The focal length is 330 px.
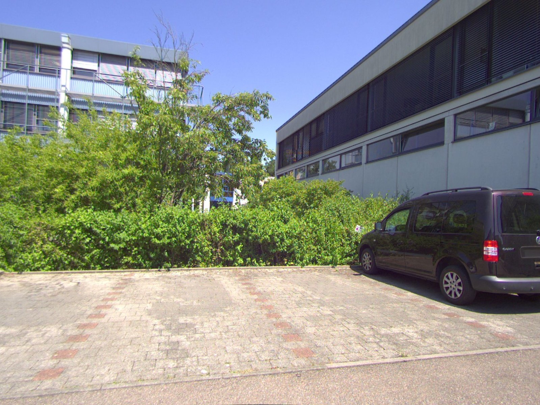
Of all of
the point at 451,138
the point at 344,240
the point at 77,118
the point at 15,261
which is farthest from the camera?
the point at 451,138

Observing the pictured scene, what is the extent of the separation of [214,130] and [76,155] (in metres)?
4.75

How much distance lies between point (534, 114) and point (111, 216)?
37.5 feet

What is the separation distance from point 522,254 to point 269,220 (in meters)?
5.14

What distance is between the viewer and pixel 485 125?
11.2 metres

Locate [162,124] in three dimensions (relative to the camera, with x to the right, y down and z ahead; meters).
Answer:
(-2.62, -1.83, 8.08)

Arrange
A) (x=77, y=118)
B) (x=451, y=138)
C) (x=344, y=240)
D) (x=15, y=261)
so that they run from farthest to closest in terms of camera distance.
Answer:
(x=451, y=138) → (x=344, y=240) → (x=77, y=118) → (x=15, y=261)

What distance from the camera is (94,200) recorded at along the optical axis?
8.04 metres

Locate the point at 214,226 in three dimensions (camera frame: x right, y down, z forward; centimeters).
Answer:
(-140, 58, 828)

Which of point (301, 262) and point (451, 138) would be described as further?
point (451, 138)

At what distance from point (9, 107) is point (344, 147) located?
65.3 ft

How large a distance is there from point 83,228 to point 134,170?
1.87 metres

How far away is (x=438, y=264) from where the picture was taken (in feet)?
19.4

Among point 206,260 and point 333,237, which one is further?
point 333,237

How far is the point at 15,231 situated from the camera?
23.5 ft

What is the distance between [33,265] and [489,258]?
29.1 ft

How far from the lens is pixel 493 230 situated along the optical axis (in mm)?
4932

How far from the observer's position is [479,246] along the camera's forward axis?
5.14 metres

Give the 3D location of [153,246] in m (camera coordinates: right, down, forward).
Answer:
(-2.79, 1.02, 7.85)

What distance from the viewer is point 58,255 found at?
7393mm

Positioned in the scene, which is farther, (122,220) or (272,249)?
(272,249)

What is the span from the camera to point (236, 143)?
39.7 ft

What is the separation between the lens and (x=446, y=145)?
1205 centimetres
